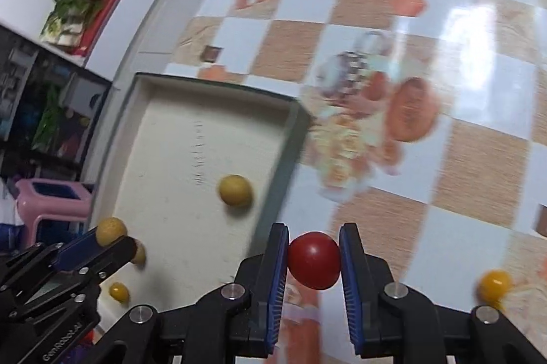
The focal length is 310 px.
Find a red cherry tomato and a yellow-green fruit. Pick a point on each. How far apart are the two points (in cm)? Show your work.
Red cherry tomato: pixel (312, 253), depth ≈ 10.8 cm
Yellow-green fruit: pixel (235, 191), depth ≈ 22.5 cm
Offset across the image ≈ 5.9 cm
Depth offset = 22.5 - 10.8 = 11.7 cm
Total distance = √(offset across the image² + depth offset²) = √(5.9² + 11.7²) = 13.1 cm
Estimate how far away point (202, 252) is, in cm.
24.7
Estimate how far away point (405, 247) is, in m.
0.197
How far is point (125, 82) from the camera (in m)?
1.308
